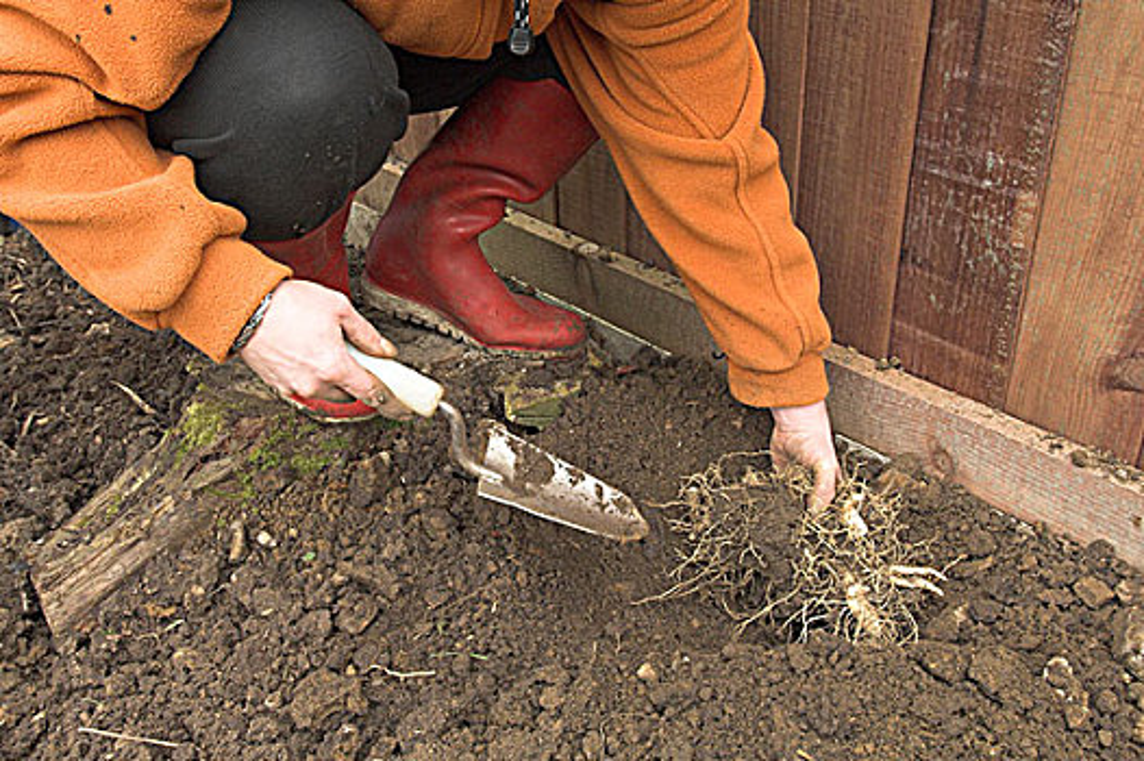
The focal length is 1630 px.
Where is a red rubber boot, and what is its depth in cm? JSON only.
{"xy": [470, 205], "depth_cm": 167.7}
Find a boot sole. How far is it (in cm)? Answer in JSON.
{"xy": [446, 325], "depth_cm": 173.2}
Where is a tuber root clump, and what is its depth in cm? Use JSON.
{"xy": [799, 553], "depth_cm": 144.0}
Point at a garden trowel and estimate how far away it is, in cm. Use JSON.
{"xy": [516, 464], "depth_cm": 147.7}
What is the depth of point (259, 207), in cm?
137.0
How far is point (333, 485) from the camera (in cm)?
152.0
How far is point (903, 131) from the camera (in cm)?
145.9
